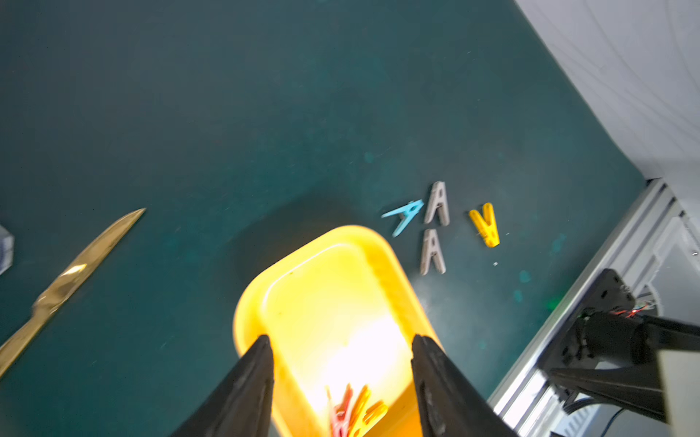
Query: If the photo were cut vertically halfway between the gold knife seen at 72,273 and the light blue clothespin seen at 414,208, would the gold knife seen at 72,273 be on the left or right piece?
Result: Left
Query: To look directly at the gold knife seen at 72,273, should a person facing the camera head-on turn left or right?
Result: Right
